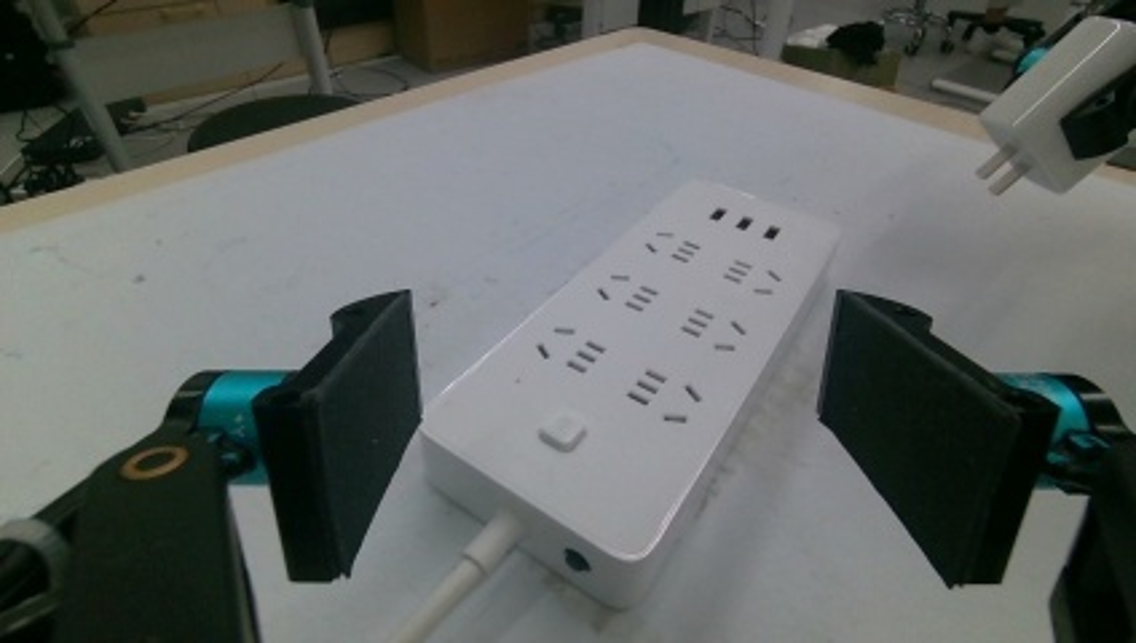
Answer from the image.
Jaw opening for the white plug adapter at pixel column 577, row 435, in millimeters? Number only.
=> 87
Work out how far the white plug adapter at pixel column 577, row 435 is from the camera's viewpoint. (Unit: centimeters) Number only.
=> 18.3
